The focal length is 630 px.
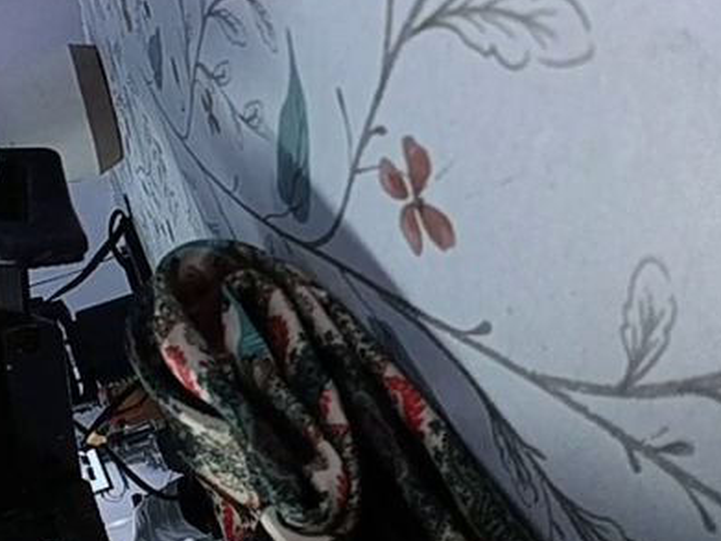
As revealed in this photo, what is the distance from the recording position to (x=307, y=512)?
0.243ft

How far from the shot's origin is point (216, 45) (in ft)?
0.395

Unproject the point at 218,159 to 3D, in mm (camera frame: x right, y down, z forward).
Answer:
(-34, -27, 148)

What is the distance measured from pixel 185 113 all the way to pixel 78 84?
238 millimetres

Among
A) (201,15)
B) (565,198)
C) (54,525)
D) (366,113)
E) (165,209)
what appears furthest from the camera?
(165,209)

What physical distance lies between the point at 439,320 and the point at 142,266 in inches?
18.13

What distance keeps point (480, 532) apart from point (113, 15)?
263mm

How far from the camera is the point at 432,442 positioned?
80 mm

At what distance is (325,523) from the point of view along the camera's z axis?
74 mm

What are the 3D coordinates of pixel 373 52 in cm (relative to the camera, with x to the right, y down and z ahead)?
(0.2, -2.4, 6.7)

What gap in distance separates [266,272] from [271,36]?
1.59 inches

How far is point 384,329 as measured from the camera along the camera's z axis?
90 mm

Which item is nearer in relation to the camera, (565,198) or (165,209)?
(565,198)

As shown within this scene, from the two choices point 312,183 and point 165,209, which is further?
point 165,209

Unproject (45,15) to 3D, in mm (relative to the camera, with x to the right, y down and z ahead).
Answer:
(-268, -214, 458)

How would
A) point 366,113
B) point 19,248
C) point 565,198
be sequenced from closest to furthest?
1. point 565,198
2. point 366,113
3. point 19,248

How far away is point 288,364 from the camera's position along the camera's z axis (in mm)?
93

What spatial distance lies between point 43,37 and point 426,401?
20.70 inches

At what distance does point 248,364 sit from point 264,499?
2.2 cm

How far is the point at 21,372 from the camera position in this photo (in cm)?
16.0

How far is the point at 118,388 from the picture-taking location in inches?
17.91

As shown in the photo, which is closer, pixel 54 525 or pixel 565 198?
pixel 565 198

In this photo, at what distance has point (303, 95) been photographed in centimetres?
8.8
